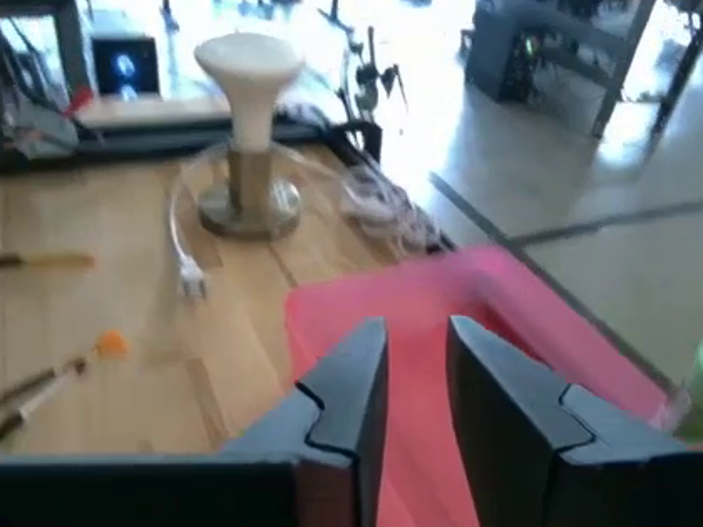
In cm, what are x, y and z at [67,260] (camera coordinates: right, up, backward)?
(-23.5, 0.3, -46.1)

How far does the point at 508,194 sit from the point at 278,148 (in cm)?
198.1

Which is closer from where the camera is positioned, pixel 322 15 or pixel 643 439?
pixel 643 439

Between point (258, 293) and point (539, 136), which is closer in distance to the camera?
point (258, 293)

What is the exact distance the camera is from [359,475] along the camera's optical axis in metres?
0.06

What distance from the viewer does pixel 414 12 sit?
4564 mm

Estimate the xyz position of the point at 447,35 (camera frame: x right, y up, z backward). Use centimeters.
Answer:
(77.6, 183.1, -429.8)

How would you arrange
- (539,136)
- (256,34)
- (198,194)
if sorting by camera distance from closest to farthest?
(256,34) < (198,194) < (539,136)

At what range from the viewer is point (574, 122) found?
3.29 meters

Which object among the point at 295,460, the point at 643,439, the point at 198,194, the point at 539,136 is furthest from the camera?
the point at 539,136

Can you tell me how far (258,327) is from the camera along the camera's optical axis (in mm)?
423

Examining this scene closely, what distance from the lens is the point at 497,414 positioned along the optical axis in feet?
0.26

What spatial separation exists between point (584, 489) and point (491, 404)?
2.7 cm

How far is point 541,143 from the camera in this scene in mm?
2984

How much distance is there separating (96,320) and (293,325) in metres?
0.17

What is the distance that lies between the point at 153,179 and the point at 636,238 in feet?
7.27

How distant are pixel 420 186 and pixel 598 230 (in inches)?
31.08

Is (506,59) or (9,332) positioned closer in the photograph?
(9,332)

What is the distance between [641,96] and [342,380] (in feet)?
12.21

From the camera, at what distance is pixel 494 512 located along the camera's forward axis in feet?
0.28

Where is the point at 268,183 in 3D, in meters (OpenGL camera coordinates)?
(-0.077, 0.076, -0.515)

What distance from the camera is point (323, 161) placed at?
65.7 centimetres

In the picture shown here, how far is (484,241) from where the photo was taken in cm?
212.2
